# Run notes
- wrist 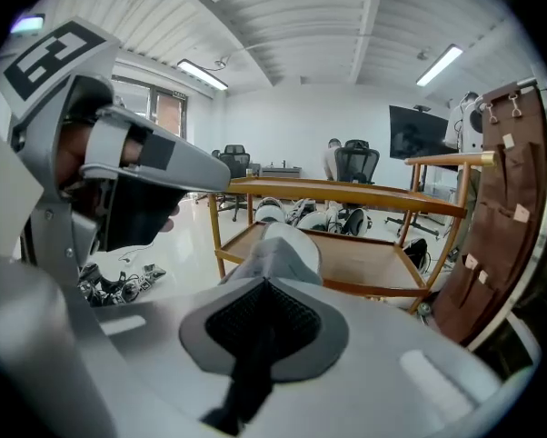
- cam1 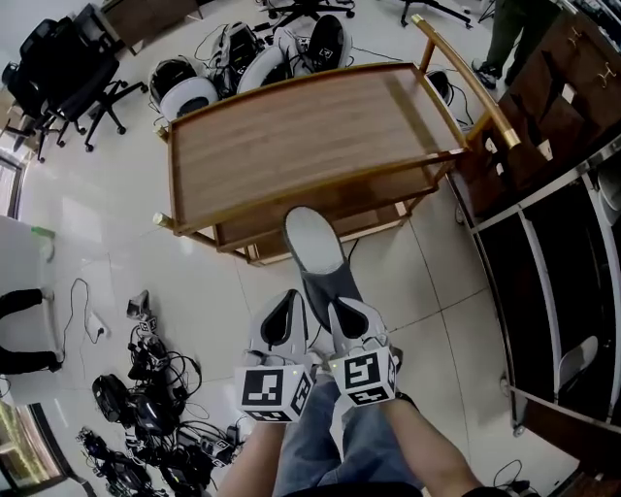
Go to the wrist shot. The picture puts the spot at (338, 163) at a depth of 1.45 m.
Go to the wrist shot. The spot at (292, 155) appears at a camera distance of 2.71 m.
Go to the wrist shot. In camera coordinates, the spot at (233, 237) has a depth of 0.49 m.
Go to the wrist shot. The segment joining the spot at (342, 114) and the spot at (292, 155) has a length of 1.35 m.
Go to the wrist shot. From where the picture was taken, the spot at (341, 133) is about 2.28 m away.
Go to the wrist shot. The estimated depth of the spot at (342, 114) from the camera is 2.15 m.
